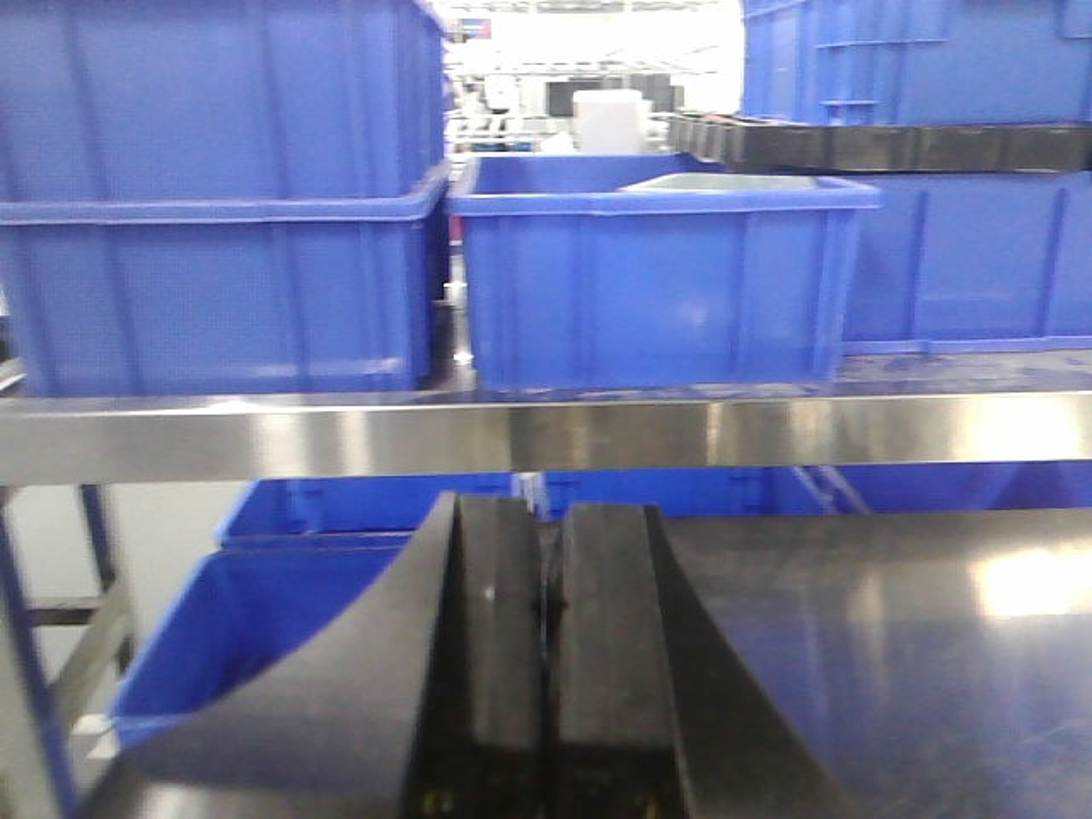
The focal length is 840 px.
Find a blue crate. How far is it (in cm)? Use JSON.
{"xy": [604, 285], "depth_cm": 67.4}
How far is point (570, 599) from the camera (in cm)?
9.5
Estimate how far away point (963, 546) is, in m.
0.860
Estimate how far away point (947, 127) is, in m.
0.757
